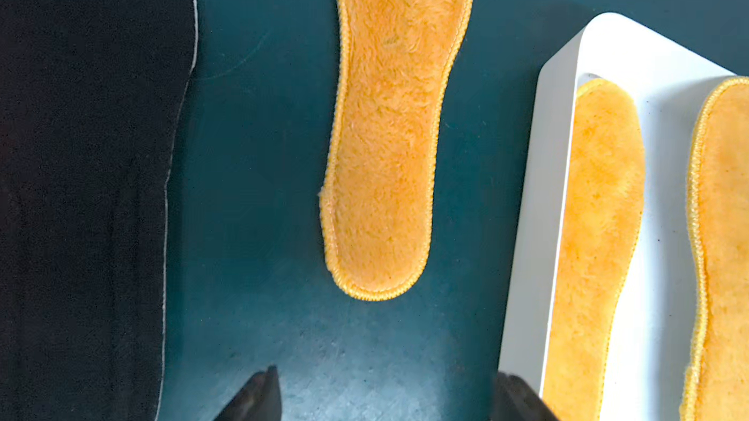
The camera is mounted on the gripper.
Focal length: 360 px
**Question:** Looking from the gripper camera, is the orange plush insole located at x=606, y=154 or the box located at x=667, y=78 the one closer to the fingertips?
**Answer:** the orange plush insole

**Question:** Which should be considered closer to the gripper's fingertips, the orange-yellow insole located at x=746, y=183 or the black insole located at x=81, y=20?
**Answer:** the black insole

